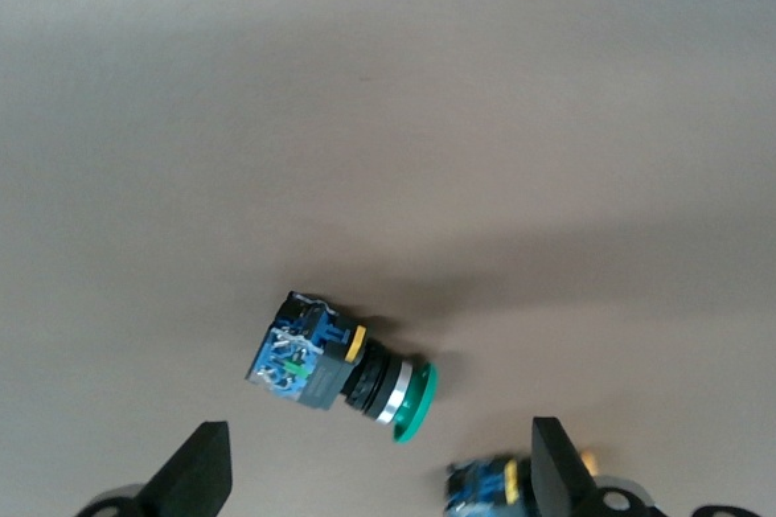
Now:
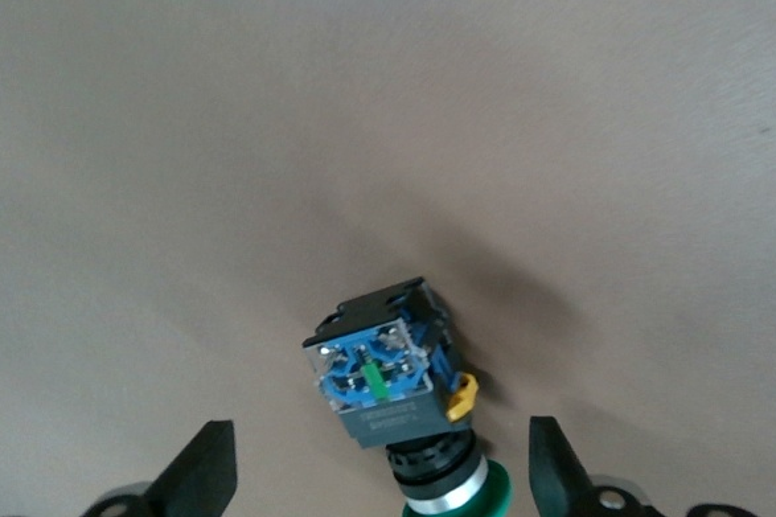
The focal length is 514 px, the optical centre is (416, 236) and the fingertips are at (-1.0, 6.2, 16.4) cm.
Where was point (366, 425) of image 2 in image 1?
[313, 396]
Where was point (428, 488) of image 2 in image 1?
[376, 404]
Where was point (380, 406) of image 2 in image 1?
[310, 381]
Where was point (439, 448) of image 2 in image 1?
[363, 380]
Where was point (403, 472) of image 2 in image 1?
[359, 405]
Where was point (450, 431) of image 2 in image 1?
[356, 366]
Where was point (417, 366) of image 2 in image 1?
[306, 346]
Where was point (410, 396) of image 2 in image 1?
[316, 363]
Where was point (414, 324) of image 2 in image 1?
[294, 324]
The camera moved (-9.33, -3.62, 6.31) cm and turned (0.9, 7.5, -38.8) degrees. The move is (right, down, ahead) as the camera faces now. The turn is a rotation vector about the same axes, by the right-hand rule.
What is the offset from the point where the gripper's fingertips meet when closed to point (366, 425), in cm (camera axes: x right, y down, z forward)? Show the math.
In image 1: (313, 396)
Lens distortion: small
With the camera's turn undone = (313, 396) rotated by (-0.9, -7.5, 38.8) degrees = (159, 284)
Parallax in x = 159 - 366 = -207 px
Pixels from centre = 159 - 416 = -257 px
Depth = (focal length * move right - pixels from centre * move ahead) / parallax = (514 * (-9.33) - (-257) * 6.31) / (-207) = (-4795.62 - (-1621.67)) / (-207) = -3173.95 / (-207) = 15.3 cm
Right of the camera = (x - centre x) * depth / focal length = (366 - 416) * 15.3 / 514 = -1.5 cm
Down from the camera = (y - centre y) * depth / focal length = (425 - 236) * 15.3 / 514 = 5.6 cm
From the fingertips = (right, down, depth) - fingertips = (-1.5, 5.6, 15.3) - (-1.0, 6.2, 16.4) = (-0.5, -0.6, -1.1) cm
Between the fingers? yes
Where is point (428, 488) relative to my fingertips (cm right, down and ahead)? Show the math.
In image 1: (376, 404)
Lens distortion: small
With the camera's turn undone = (376, 404) rotated by (-0.9, -7.5, 38.8) degrees = (208, 331)
Parallax in x = 208 - 428 = -220 px
Pixels from centre = 208 - 416 = -208 px
Depth = (focal length * move right - pixels from centre * move ahead) / parallax = (514 * (-9.33) - (-208) * 6.31) / (-220) = (-4795.62 - (-1312.48)) / (-220) = -3483.14 / (-220) = 15.8 cm
Right of the camera = (x - centre x) * depth / focal length = (428 - 416) * 15.8 / 514 = 0.4 cm
Down from the camera = (y - centre y) * depth / focal length = (488 - 236) * 15.8 / 514 = 7.7 cm
From the fingertips = (right, down, depth) - fingertips = (0.4, 7.7, 15.8) - (-1.0, 6.2, 16.4) = (1.4, 1.5, -0.6) cm
Between the fingers? maybe
